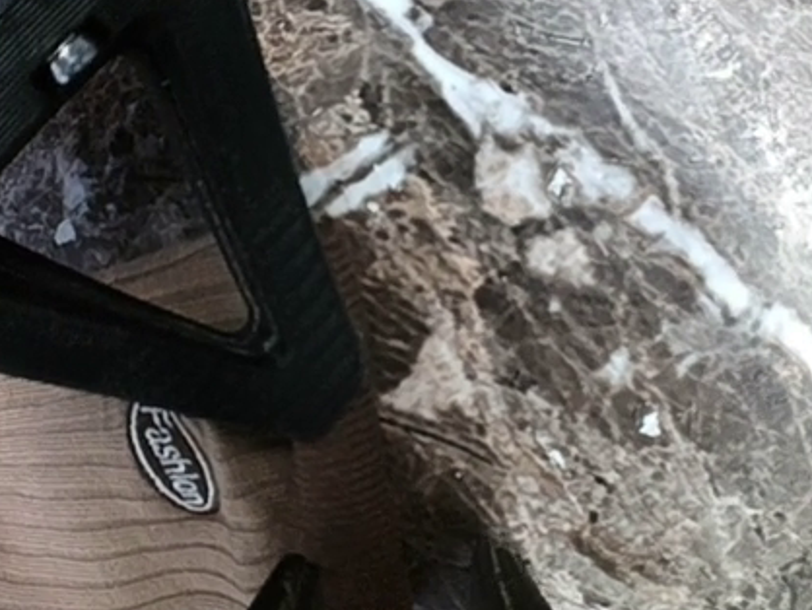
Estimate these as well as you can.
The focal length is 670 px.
Operator: In this picture, how far from the camera is the oval badge?
Robot: Roughly 4.3in.
Operator: In the tool frame, where vertically is the oval badge compared with the gripper's line of pointing?
Robot: Go 0.2in up.
